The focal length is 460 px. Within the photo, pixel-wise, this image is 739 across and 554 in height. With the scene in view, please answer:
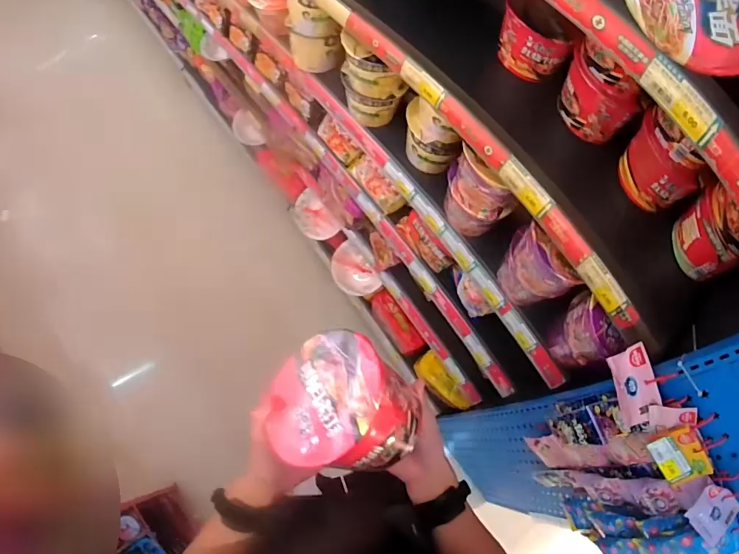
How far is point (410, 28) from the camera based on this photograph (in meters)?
0.83

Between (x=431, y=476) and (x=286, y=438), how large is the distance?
0.619 feet

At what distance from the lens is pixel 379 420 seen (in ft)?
1.22

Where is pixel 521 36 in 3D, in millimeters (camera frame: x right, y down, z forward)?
(242, -338, 578)

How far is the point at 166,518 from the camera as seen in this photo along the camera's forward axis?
107.6 cm

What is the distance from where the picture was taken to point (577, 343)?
0.66 metres

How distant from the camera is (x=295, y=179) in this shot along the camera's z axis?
54.54 inches

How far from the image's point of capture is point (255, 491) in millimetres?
429

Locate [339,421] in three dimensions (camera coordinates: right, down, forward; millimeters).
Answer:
(-22, 125, 379)

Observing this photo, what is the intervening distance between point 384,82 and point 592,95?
15.53 inches

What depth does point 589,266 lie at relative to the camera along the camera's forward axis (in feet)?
1.87

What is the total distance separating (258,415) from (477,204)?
49.7 centimetres

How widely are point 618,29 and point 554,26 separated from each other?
0.871 ft

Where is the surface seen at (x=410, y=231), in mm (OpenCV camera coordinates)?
(96, -103, 1047)

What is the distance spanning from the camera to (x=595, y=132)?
0.60 meters

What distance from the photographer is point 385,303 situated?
54.63 inches
